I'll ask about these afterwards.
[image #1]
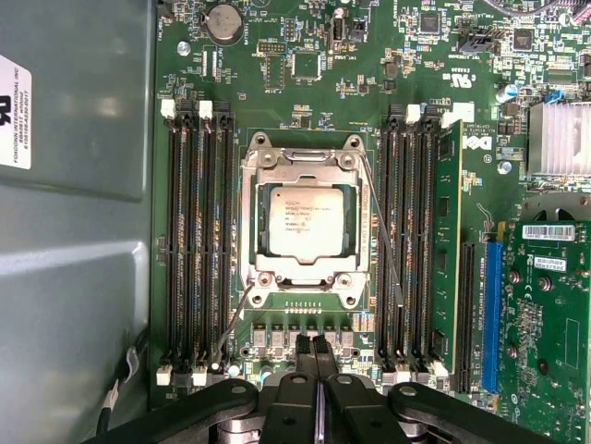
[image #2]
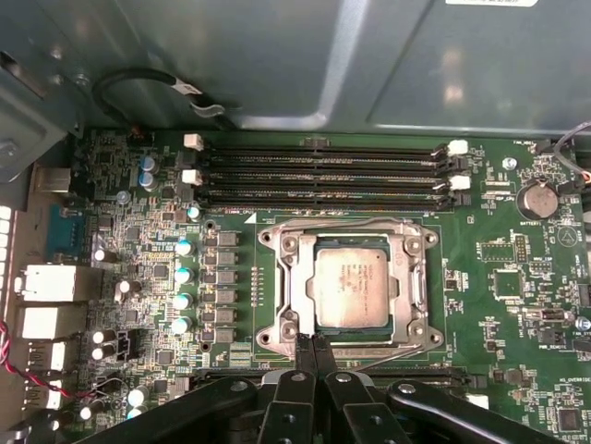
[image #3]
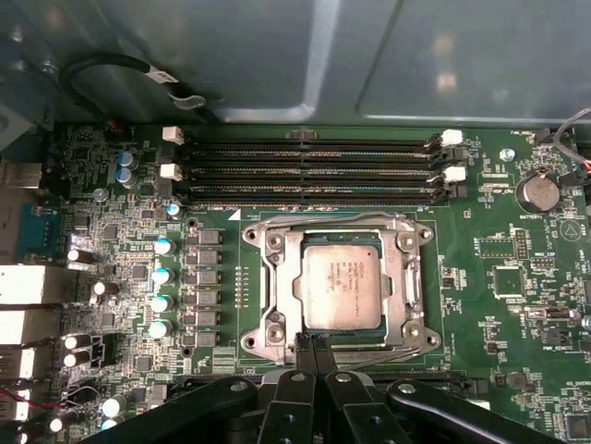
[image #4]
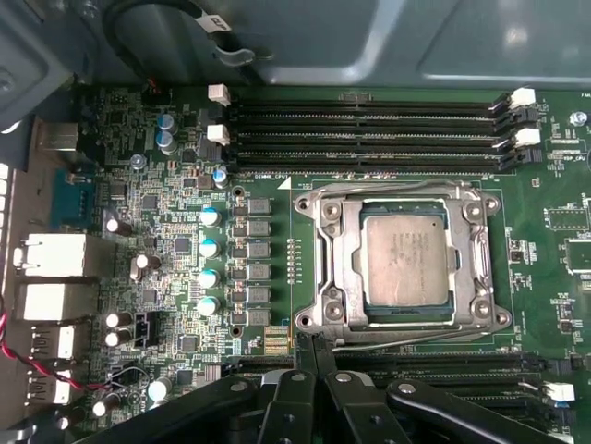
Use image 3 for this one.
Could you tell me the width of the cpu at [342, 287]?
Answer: Approx. 4.1 centimetres
